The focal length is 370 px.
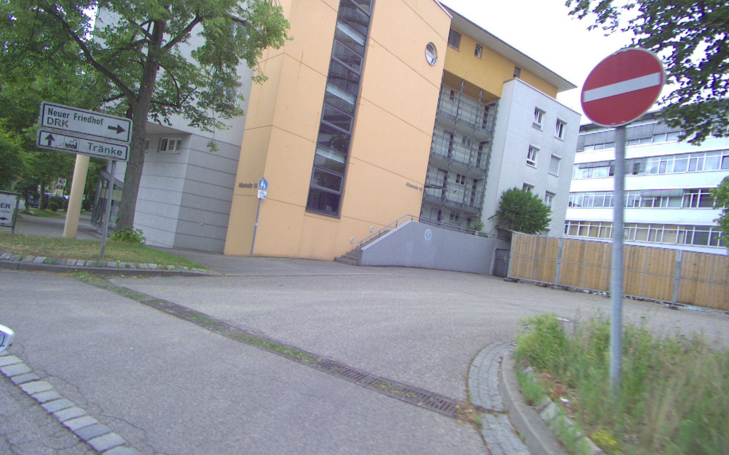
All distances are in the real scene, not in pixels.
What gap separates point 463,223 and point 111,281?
22037 millimetres

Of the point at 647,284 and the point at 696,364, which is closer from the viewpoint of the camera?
the point at 696,364

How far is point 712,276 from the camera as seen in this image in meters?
13.8

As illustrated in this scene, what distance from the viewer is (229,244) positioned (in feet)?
51.1

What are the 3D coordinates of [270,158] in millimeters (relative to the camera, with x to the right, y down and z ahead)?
(-3674, -2928, 14417)

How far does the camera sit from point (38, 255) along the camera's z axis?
23.8 ft

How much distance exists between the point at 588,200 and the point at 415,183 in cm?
3438

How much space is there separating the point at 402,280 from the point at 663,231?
39.4 metres

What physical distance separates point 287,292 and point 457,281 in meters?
8.14

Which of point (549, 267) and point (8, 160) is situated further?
point (549, 267)

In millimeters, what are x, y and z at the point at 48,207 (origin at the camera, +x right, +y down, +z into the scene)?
(-30474, -2804, 35951)

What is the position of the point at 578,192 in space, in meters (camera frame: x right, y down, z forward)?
(26.33, -5.49, 46.55)

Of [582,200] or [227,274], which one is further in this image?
[582,200]

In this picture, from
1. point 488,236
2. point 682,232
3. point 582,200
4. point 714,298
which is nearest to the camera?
point 714,298

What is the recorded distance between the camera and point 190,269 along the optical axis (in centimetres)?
853

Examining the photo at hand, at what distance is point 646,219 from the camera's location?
3980 centimetres

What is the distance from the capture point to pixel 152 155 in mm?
17871

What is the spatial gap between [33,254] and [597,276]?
18088 millimetres

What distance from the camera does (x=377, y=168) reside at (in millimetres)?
18649

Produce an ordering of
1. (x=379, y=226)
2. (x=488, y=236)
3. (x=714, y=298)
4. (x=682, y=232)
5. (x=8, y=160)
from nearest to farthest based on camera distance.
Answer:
(x=8, y=160) < (x=714, y=298) < (x=379, y=226) < (x=488, y=236) < (x=682, y=232)

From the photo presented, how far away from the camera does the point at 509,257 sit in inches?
792

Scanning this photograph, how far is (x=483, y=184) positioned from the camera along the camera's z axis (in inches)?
1088

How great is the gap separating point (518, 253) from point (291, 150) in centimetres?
1090
